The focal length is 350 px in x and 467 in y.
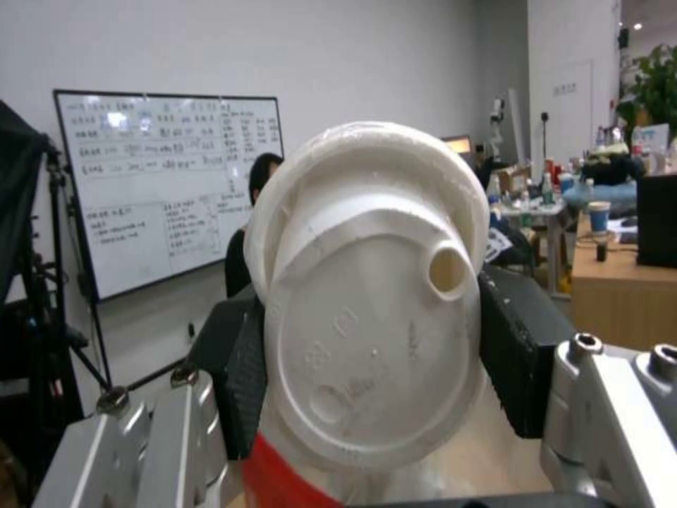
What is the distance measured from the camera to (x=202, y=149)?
7.933ft

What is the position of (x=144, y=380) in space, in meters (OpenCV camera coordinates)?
(-1.346, 0.649, 2.376)

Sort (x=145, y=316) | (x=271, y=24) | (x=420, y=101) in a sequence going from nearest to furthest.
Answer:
(x=145, y=316), (x=271, y=24), (x=420, y=101)

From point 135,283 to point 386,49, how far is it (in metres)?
3.352

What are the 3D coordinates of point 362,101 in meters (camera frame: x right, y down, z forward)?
(0.282, -1.281, 3.784)

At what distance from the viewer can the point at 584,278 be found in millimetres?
1239

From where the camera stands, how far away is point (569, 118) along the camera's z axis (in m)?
5.128

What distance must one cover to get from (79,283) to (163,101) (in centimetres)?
98.2

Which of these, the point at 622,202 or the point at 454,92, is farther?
the point at 454,92

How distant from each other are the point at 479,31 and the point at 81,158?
20.214 ft

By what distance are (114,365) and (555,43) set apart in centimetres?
637.2

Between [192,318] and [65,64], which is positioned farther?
[192,318]

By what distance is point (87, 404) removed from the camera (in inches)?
82.21

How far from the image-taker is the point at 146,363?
2.395 metres

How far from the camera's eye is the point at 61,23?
1.908 meters

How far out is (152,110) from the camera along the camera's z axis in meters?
2.178

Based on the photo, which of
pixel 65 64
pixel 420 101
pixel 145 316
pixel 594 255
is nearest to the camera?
pixel 594 255

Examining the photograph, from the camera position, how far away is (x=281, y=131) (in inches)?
118.15

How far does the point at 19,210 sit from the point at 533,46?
20.939 feet

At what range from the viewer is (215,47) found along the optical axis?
2554 millimetres

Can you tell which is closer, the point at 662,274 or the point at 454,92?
the point at 662,274

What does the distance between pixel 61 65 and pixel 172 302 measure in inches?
49.43

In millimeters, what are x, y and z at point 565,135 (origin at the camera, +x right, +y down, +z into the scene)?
(3462, -1384, 5160)
